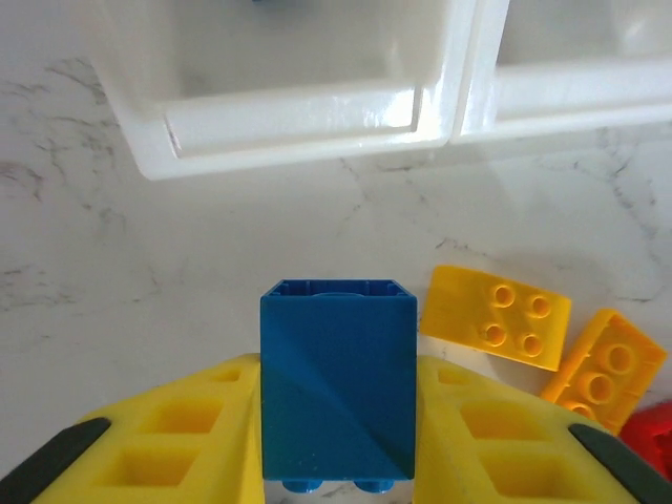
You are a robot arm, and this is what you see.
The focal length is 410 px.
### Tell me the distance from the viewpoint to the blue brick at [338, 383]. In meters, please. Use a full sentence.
Relative to the camera, the blue brick at [338, 383] sits at a depth of 0.082 meters.

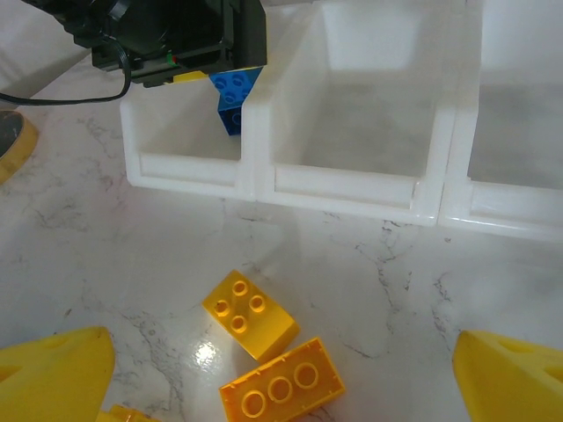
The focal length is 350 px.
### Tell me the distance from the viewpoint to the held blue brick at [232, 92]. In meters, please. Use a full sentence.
Relative to the camera, the held blue brick at [232, 92] sits at a depth of 0.305 meters.

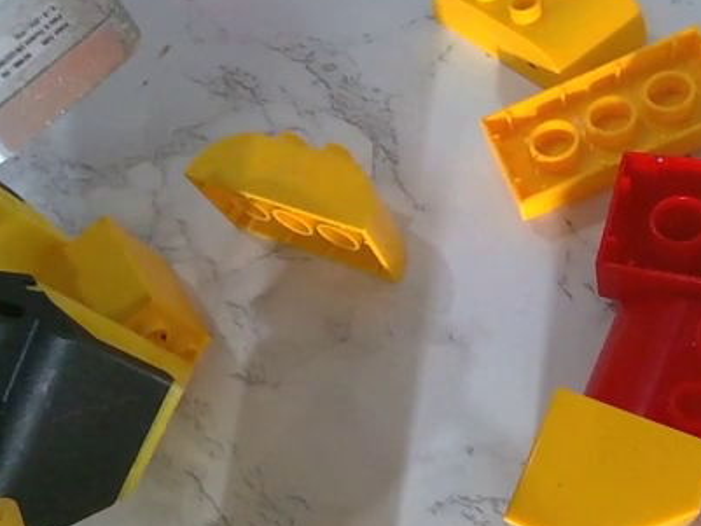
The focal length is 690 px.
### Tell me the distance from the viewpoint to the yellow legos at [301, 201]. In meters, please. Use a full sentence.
Relative to the camera, the yellow legos at [301, 201] sits at a depth of 0.182 meters.

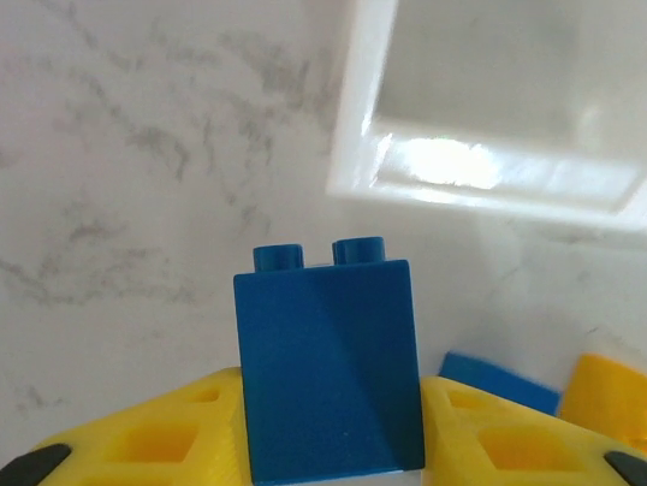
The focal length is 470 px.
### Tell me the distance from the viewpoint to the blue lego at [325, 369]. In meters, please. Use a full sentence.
Relative to the camera, the blue lego at [325, 369] sits at a depth of 0.085 meters.

